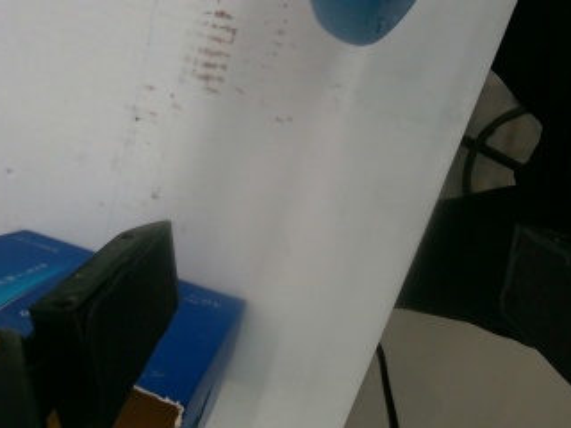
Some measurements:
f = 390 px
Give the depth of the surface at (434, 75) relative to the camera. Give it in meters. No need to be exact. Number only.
0.34
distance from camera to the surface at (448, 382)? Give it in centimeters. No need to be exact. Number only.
108
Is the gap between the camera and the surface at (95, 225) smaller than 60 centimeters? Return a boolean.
true
